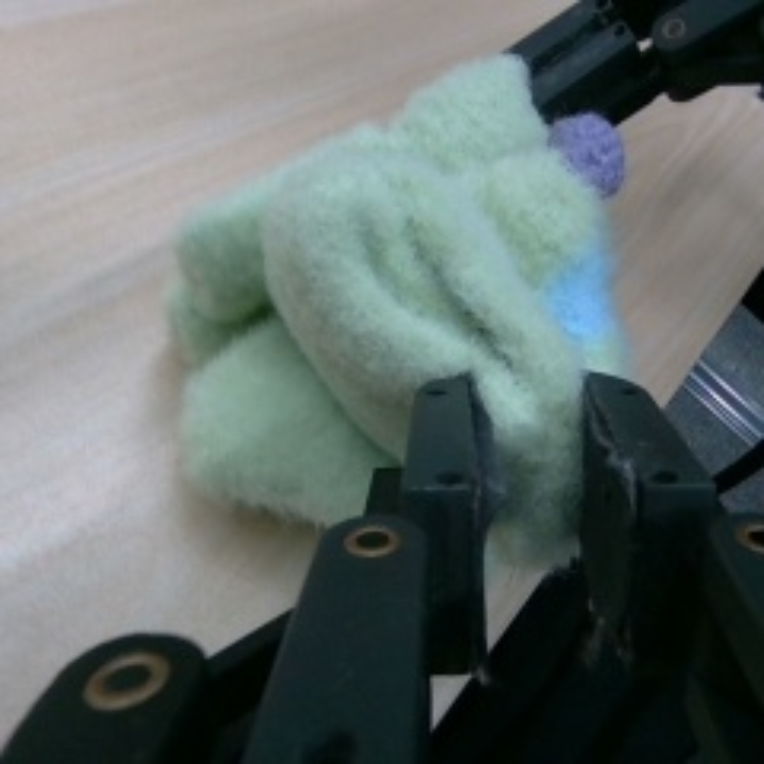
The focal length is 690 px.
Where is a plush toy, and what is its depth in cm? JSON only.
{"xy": [399, 265], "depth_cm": 9.5}
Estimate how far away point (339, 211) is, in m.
0.09
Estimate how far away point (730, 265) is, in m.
0.26
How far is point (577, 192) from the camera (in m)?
0.11
